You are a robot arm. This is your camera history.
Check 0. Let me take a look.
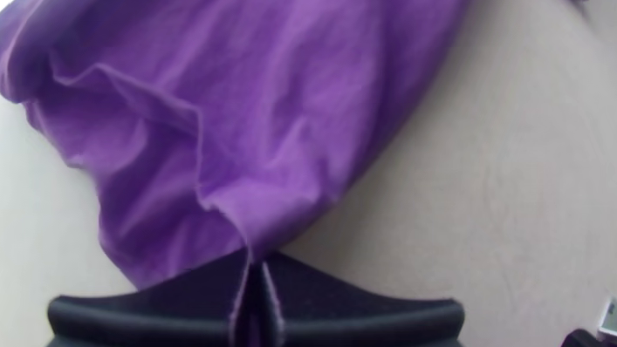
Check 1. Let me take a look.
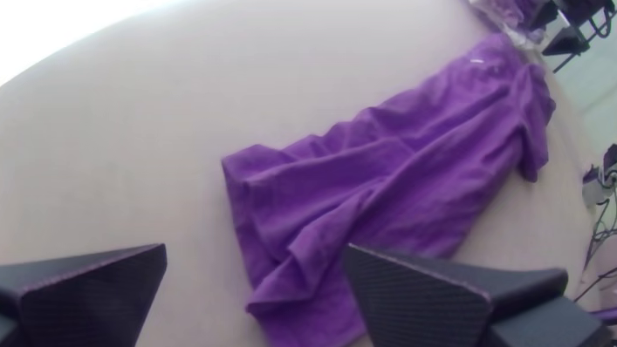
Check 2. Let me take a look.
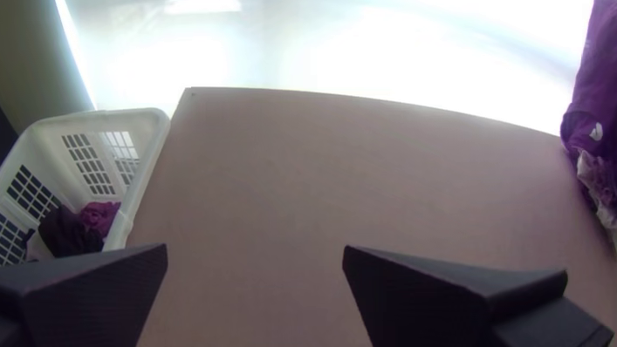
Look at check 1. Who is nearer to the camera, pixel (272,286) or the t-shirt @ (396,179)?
pixel (272,286)
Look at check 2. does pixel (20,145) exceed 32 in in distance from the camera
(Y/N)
N
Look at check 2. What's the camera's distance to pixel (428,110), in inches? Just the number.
23.4
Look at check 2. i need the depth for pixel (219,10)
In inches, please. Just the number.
22.5
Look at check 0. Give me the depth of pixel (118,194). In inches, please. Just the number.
4.4
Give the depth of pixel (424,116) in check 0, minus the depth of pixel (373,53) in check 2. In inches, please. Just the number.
-20.1
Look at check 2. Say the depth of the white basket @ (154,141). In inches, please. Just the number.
16.9
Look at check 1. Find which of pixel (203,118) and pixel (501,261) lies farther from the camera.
pixel (501,261)
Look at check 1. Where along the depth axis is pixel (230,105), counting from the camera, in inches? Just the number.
11.3
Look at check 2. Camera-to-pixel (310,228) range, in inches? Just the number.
15.4
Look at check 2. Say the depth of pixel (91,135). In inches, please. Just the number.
19.7
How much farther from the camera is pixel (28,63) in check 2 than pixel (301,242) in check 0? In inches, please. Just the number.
18.5
